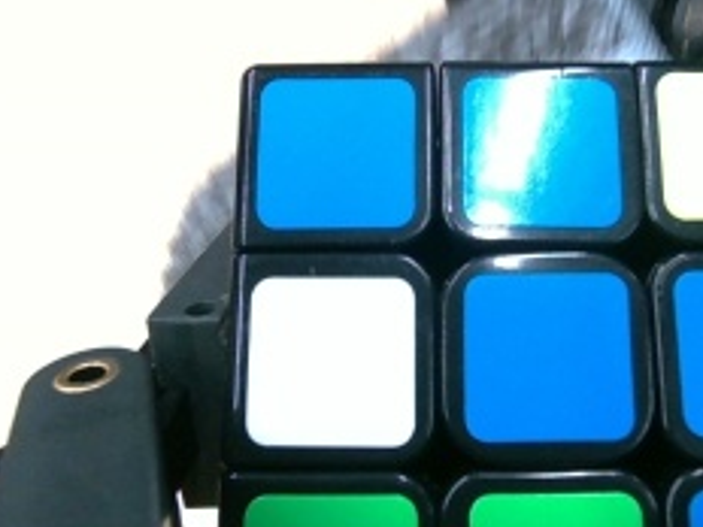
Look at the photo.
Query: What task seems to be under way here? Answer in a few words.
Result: Apparently gripping or handling a puzzle cube.
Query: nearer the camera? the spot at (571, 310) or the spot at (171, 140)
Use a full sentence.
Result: Comparing how far the spot at (571, 310) and the spot at (171, 140) are from the camera, the nearer is the spot at (571, 310).
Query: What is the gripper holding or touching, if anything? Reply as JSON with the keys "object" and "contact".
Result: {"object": "puzzle cube with blue, white and green tiles", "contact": "appears to be held or touched at its left side"}
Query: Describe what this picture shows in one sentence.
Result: A close-up of part of a black-framed puzzle cube with blue, white and green tiles, with a dark mechanical part at its left side and something grey and fuzzy behind it against a pale background.
